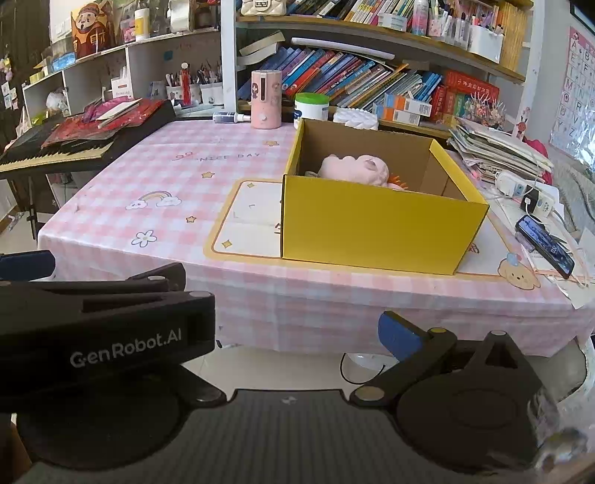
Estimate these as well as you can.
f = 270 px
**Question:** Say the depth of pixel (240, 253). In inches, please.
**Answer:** Pixel (240, 253) sits about 14.4 inches away.

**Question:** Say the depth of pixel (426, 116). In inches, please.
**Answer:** Pixel (426, 116) sits about 30.0 inches away.

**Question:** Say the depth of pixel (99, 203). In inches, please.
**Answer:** Pixel (99, 203) sits about 17.7 inches away.

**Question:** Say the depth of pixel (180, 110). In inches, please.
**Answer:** Pixel (180, 110) sits about 34.4 inches away.

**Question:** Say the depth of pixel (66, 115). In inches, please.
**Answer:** Pixel (66, 115) sits about 35.4 inches away.

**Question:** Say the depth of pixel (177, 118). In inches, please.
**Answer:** Pixel (177, 118) sits about 33.9 inches away.

